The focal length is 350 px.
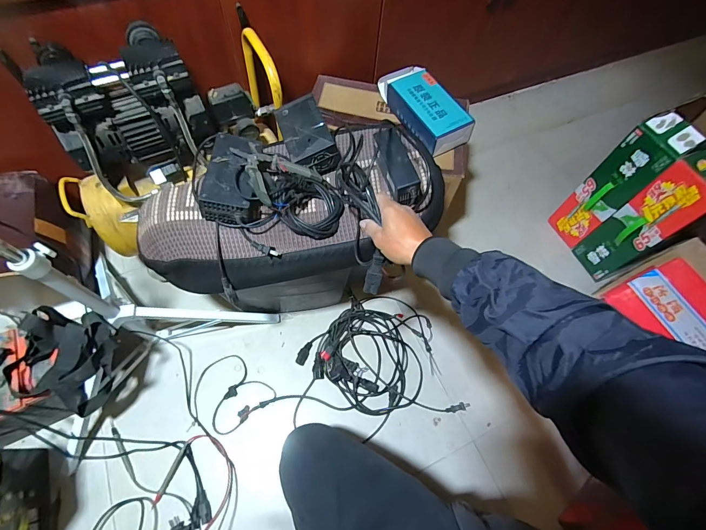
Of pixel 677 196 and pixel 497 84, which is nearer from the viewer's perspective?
pixel 677 196

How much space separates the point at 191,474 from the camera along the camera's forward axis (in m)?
0.780

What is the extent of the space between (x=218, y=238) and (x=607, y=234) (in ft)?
3.362

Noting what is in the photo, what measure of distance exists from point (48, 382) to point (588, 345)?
94.1cm

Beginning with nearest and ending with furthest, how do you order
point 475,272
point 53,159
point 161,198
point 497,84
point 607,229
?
point 475,272 → point 161,198 → point 53,159 → point 607,229 → point 497,84

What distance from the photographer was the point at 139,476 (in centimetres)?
77.7

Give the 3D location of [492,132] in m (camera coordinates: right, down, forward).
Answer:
(0.588, -0.556, 1.462)

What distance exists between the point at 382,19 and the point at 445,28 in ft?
0.697

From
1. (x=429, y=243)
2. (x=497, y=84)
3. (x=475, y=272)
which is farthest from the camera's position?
(x=497, y=84)

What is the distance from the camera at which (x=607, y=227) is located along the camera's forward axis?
97.4 cm

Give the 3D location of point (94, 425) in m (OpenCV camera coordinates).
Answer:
(-0.605, 0.375, 0.813)

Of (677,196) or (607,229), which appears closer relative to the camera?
(677,196)

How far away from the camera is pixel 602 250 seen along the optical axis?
1011 mm

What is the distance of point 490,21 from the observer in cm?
106.5

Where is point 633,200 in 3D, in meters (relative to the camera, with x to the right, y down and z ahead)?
(0.712, -0.163, 0.882)

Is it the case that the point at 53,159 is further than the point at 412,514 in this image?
Yes

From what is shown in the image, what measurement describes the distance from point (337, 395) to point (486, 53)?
1.184 m

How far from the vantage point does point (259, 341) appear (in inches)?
36.76

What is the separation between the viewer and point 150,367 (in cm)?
89.1

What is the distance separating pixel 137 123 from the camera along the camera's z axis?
687mm

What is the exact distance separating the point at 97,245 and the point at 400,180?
894 millimetres

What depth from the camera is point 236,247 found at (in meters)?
0.659

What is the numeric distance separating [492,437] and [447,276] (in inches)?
24.41
